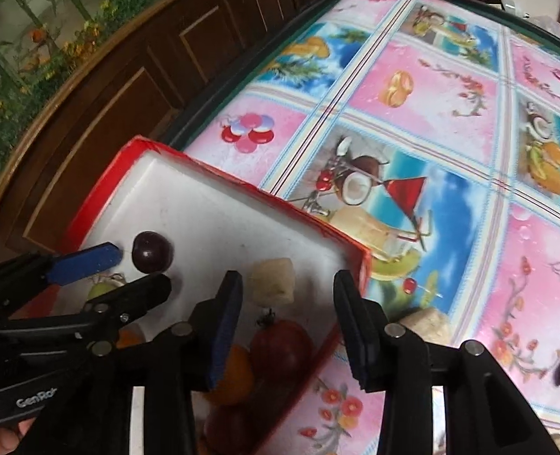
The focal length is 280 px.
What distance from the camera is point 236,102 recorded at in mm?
227

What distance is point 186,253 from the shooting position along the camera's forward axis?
0.576 feet

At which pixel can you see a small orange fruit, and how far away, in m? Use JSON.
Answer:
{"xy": [236, 371], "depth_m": 0.116}

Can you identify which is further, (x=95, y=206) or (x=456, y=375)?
(x=95, y=206)

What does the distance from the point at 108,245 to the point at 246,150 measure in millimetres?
124

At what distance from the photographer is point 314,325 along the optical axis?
0.145 meters

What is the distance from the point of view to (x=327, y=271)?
15.5 centimetres

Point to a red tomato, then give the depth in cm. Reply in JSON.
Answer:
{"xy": [283, 344], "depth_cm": 12.0}

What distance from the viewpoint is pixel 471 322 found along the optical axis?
0.123 metres

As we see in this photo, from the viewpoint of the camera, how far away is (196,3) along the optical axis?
2.348 ft

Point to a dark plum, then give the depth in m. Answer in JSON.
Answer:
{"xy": [152, 251], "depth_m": 0.157}

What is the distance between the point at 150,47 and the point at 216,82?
0.697 m

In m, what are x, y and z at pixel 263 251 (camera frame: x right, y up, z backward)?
(-0.010, -0.015, -0.166)

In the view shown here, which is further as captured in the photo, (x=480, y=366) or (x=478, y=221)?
(x=478, y=221)

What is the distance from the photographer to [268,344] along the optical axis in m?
0.122

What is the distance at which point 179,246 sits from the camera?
178 mm

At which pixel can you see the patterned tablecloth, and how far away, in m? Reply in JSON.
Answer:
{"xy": [446, 94], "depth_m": 0.187}

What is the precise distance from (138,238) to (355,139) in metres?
0.164

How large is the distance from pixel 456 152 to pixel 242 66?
22.7 centimetres

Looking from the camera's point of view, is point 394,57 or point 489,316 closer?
point 489,316

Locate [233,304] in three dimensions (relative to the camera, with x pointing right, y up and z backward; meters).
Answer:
(-0.018, -0.029, -0.102)
